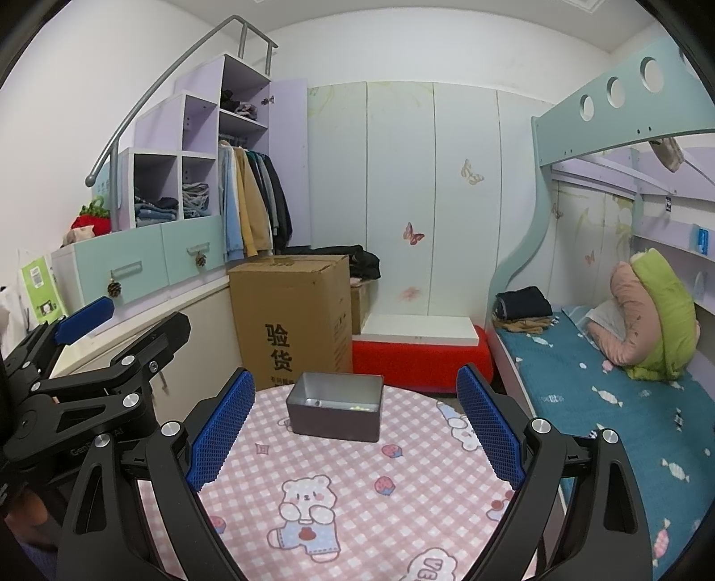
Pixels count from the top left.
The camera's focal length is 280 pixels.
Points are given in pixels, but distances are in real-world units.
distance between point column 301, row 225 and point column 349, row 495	153.2 cm
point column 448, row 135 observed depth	133.3 cm
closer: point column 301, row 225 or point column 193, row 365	Point column 193, row 365
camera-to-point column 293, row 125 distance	143.0 cm
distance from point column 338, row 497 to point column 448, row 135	168.5 cm
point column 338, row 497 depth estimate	29.1 cm
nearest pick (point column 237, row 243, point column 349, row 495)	Point column 349, row 495
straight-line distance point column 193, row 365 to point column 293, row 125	143.4 cm
